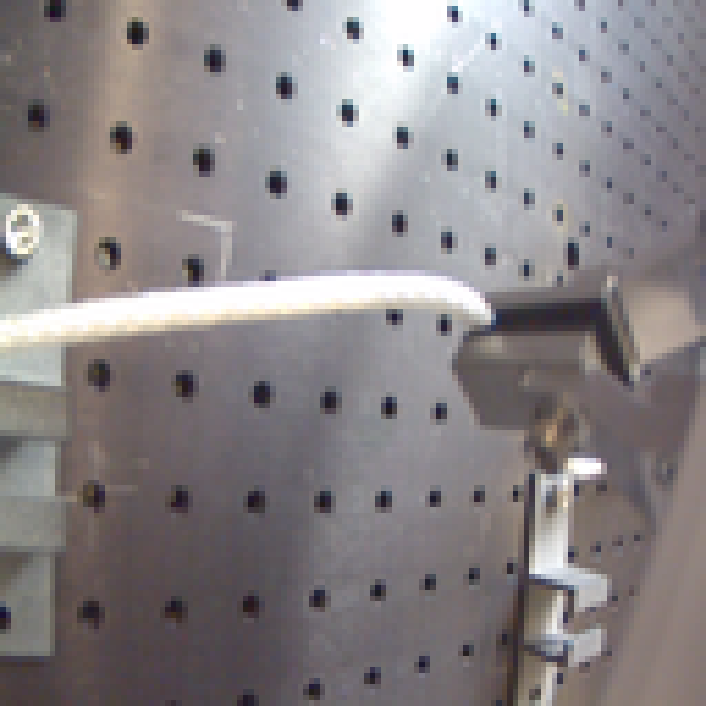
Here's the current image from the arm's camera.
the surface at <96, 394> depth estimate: 0.145 metres
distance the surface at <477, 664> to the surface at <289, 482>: 0.113 metres
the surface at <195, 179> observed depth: 0.162 metres
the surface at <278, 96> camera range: 0.178 metres
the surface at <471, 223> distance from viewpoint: 0.230 metres
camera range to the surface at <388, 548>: 0.203 metres
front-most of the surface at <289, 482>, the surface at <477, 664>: The surface at <289, 482>
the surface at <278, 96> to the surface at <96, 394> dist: 0.090 metres
